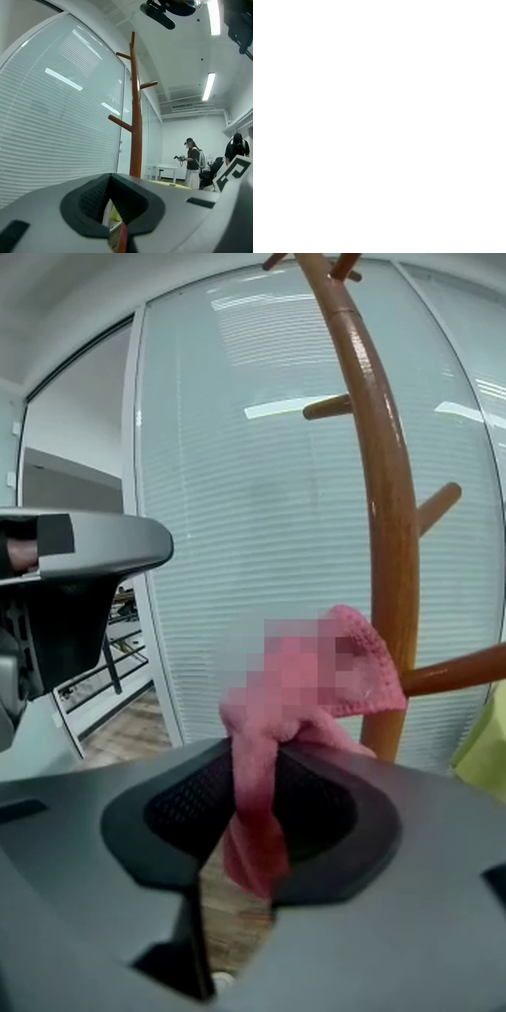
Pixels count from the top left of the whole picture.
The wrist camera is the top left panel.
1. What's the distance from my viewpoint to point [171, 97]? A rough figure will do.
About 3193 millimetres
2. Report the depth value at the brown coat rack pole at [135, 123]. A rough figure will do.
About 262 millimetres
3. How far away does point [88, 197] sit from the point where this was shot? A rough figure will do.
About 56 millimetres
